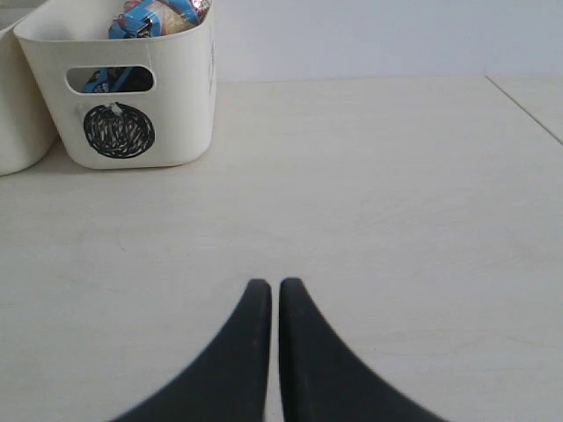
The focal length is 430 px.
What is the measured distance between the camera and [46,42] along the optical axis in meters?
0.372

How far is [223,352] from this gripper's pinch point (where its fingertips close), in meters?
0.042

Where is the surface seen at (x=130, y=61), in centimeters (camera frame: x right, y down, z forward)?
(-13.1, -11.6, 38.5)

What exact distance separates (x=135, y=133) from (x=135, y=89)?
44mm

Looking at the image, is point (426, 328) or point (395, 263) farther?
point (395, 263)

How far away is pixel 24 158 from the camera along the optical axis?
46.8cm

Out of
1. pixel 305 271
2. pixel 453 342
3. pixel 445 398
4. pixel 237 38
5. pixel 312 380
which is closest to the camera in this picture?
pixel 312 380

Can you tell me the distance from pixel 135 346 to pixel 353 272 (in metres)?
0.171

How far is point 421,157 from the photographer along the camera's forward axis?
0.486 meters

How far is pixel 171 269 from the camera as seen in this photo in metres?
0.355

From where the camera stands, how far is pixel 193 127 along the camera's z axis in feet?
1.492

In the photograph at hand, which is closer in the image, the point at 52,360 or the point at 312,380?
the point at 312,380

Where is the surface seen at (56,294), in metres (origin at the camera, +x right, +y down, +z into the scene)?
(-0.172, 0.078, 0.337)

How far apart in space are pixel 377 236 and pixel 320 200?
0.071 metres

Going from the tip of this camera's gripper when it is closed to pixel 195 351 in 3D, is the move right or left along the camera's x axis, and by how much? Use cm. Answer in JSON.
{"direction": "left", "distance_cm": 5.6}

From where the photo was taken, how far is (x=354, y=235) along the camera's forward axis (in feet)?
1.262

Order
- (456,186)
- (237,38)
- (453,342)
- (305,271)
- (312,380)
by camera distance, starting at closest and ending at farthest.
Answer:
1. (312,380)
2. (453,342)
3. (305,271)
4. (456,186)
5. (237,38)

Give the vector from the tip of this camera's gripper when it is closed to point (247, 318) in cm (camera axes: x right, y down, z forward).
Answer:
(-0.6, -0.5, -2.8)

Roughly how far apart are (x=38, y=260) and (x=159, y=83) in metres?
0.187

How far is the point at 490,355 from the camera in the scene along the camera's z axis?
290mm

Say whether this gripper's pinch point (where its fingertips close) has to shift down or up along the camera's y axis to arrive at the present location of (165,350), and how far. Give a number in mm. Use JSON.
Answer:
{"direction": "down", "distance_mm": 75}

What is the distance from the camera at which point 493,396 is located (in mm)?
269

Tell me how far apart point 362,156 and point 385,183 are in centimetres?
5.6

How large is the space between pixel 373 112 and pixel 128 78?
0.315 m

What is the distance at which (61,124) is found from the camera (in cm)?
43.5

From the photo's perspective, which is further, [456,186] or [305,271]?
[456,186]

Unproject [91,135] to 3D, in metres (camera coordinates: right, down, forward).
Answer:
(-0.188, -0.057, 0.436)
